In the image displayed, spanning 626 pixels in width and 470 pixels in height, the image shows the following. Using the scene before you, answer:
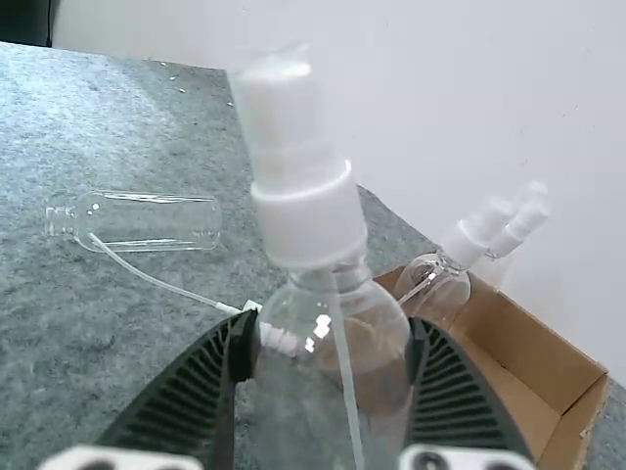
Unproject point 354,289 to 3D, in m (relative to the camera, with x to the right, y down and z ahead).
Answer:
(0.009, 0.015, 0.119)

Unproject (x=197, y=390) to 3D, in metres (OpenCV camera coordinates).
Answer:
(-0.027, 0.034, 0.097)

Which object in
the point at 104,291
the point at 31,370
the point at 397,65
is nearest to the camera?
the point at 31,370

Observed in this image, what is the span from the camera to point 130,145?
17.92 inches

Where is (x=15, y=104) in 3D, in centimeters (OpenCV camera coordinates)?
(-30.6, -13.1, 43.8)

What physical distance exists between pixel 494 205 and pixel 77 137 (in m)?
0.389

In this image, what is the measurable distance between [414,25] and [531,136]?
0.190 m

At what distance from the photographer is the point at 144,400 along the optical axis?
0.299ft

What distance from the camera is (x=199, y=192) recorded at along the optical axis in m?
0.428

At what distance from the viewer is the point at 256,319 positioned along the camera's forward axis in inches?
5.20

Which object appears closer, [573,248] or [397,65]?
[573,248]

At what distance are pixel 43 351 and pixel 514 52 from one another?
1.555 feet

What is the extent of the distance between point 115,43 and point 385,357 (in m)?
1.082

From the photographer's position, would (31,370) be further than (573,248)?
No

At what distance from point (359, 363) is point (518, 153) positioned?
41.1 centimetres

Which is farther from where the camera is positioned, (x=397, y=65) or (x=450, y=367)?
(x=397, y=65)

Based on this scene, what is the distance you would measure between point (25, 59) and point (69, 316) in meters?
0.445

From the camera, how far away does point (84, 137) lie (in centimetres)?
43.4

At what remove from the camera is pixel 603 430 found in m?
0.355

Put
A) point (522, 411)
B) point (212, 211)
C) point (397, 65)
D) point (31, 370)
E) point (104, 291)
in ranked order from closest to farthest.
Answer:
point (31, 370)
point (104, 291)
point (522, 411)
point (212, 211)
point (397, 65)

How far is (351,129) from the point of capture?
596mm

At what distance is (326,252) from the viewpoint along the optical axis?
10.9cm

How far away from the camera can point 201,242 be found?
362mm
